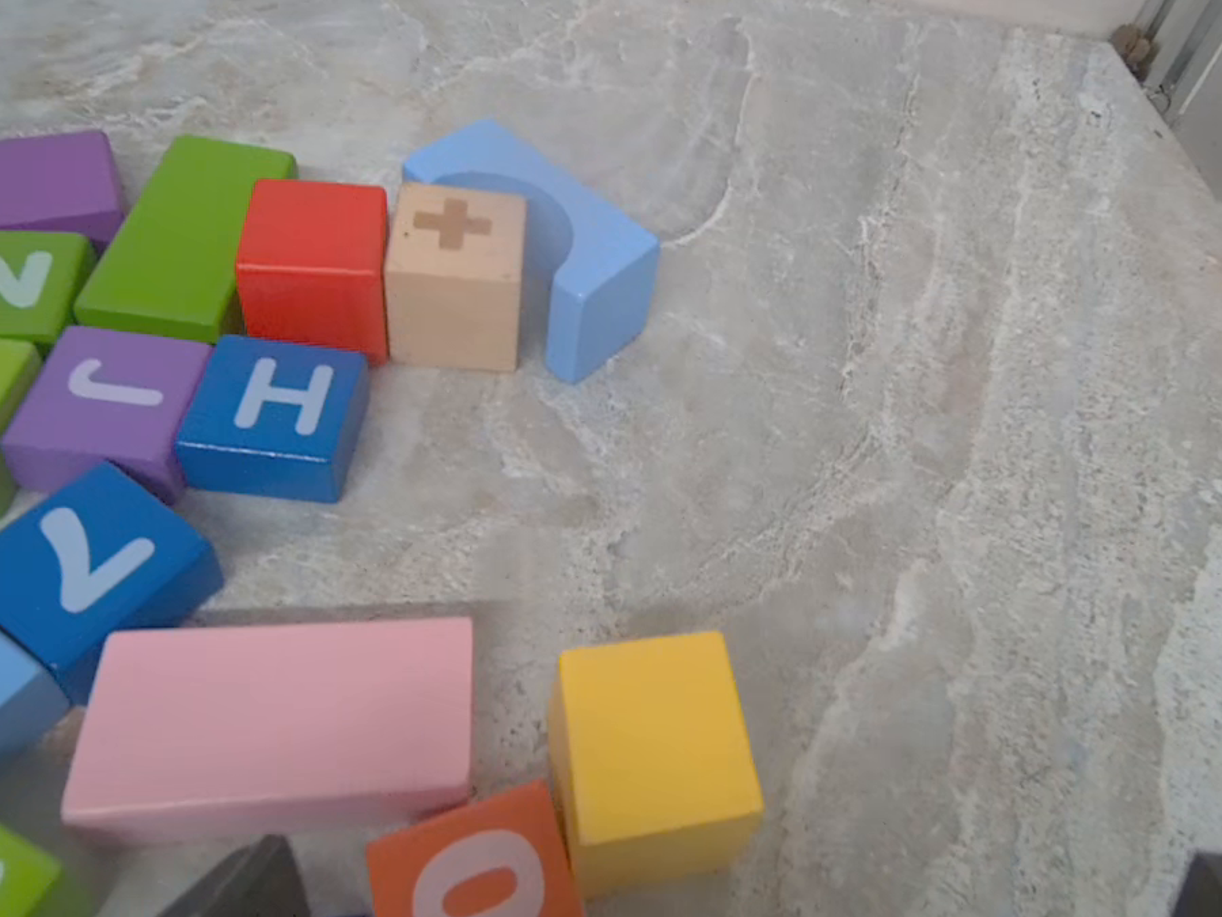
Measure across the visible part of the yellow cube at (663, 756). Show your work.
Actual size ≈ 3.2 cm
Opposite edges: (555, 779), (748, 739)
Size in the image = √((748 - 555)² + (779 - 739)²) = 197 px
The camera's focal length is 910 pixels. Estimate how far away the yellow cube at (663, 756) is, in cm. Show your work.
Distance = focal length · actual size / size in the image = 910 · 3.2 / 197 = 14.8 cm
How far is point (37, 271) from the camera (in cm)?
20.0
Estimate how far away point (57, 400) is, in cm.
18.2
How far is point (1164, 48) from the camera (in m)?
0.47
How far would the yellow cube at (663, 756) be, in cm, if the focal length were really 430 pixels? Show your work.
Distance = focal length · actual size / size in the image = 430 · 3.2 / 197 = 7.0 cm
